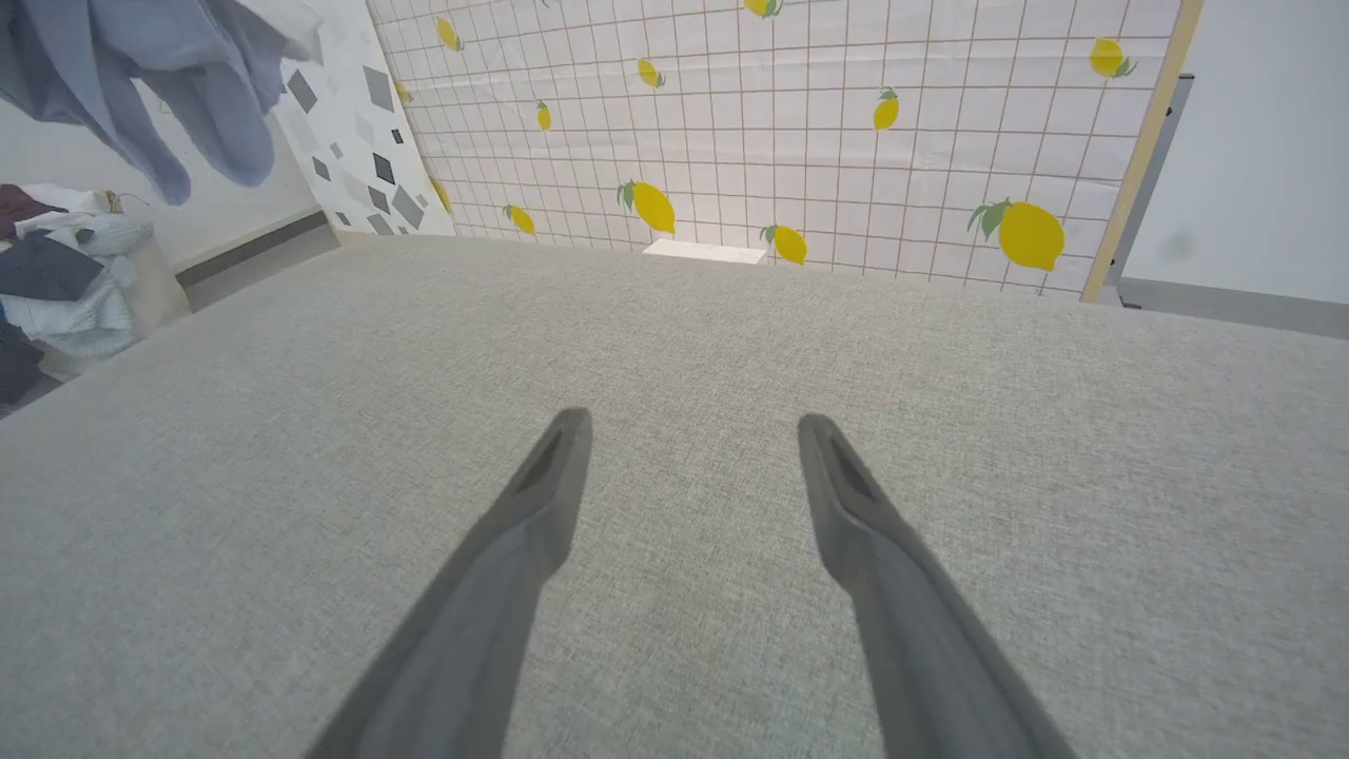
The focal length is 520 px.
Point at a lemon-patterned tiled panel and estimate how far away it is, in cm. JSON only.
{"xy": [790, 128], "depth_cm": 74.9}
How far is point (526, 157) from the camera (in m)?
1.00
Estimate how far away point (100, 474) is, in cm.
24.6
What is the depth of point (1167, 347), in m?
0.24
